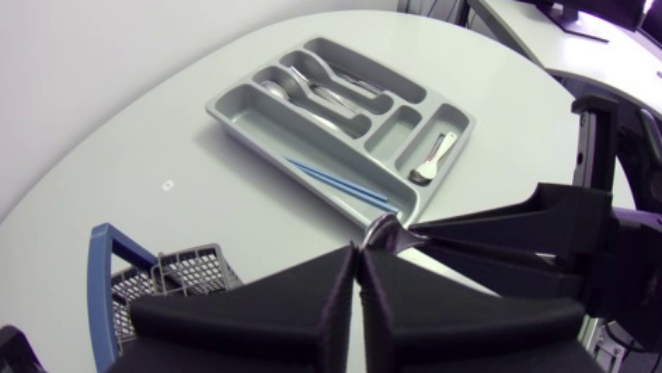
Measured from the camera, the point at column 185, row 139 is 50 centimeters away.
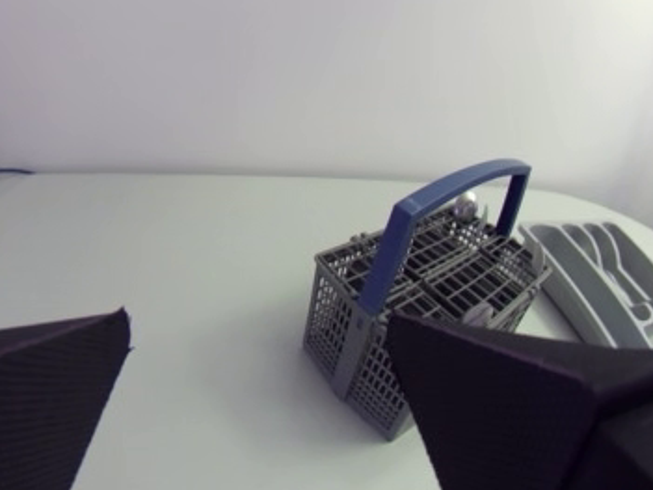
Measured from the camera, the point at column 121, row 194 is 61 centimeters away.
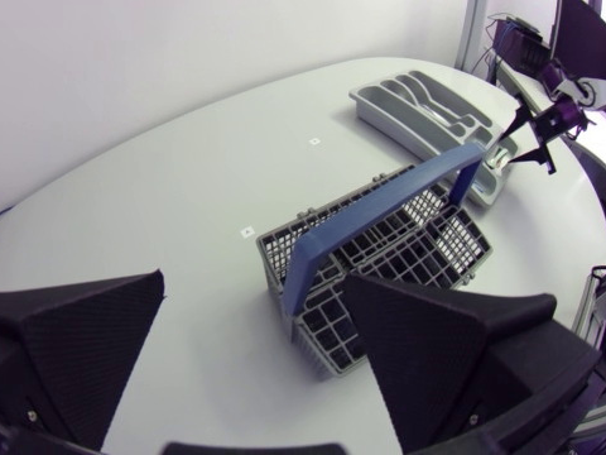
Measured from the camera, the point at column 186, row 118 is 58 centimeters away.
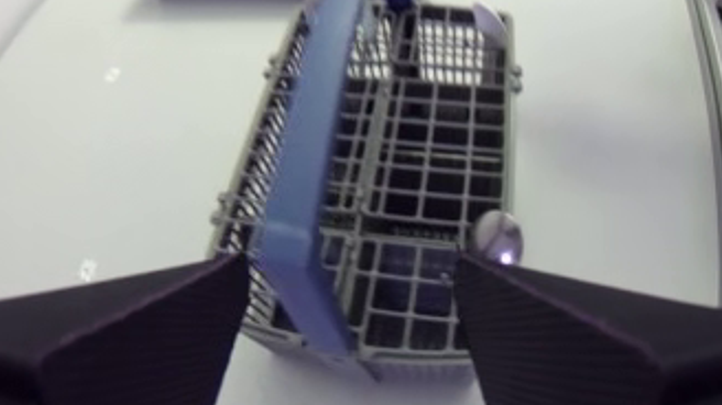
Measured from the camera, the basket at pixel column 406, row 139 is 26 centimeters away.
